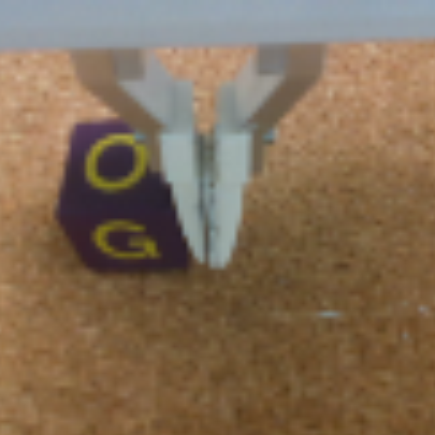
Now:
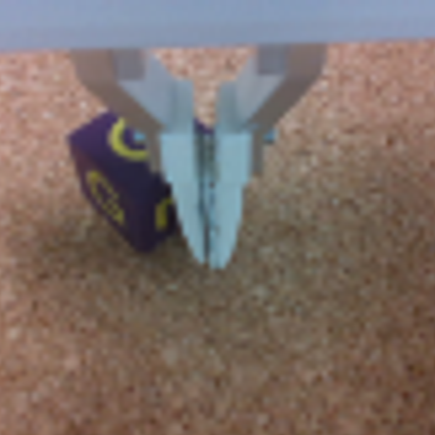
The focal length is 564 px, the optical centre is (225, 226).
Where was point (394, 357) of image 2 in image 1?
[223, 399]
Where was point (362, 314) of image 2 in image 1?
[196, 352]
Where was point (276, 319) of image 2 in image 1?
[103, 360]
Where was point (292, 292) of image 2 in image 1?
[125, 330]
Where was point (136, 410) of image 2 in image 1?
out of view
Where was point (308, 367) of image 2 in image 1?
[129, 413]
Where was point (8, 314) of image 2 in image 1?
out of view
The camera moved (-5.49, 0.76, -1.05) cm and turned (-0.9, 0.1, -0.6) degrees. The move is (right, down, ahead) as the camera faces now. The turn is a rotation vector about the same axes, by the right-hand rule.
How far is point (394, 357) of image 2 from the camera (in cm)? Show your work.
Match in image 1: (223, 399)
Lens distortion: small
Without the rotation = (223, 399) rotated by (0.9, -0.1, 0.6) degrees = (220, 389)
Parallax in x = 220 - 394 = -174 px
Pixels from centre = 220 - 225 = -5 px
Depth = (focal length × move right - pixels from centre × move ahead) / parallax = (564 × (-5.49) - (-5) × (-1.05)) / (-174) = (-3096.36 - 5.25) / (-174) = -3101.61 / (-174) = 17.8 cm
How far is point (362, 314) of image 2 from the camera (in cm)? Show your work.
Match in image 1: (196, 352)
Lens distortion: small
Without the rotation = (196, 352) rotated by (0.9, -0.1, 0.6) degrees = (194, 342)
Parallax in x = 194 - 362 = -168 px
Pixels from centre = 194 - 225 = -31 px
Depth = (focal length × move right - pixels from centre × move ahead) / parallax = (564 × (-5.49) - (-31) × (-1.05)) / (-168) = (-3096.36 - 32.55) / (-168) = -3128.91 / (-168) = 18.6 cm
